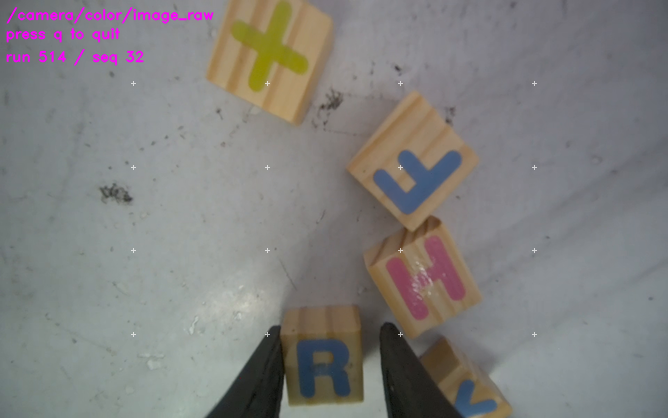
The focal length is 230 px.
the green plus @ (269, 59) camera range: 68 mm
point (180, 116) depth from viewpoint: 86 mm
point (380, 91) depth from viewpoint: 83 mm
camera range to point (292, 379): 86 mm
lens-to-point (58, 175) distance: 90 mm
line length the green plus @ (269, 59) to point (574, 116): 108 mm
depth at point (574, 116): 84 mm
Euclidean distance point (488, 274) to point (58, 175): 174 mm
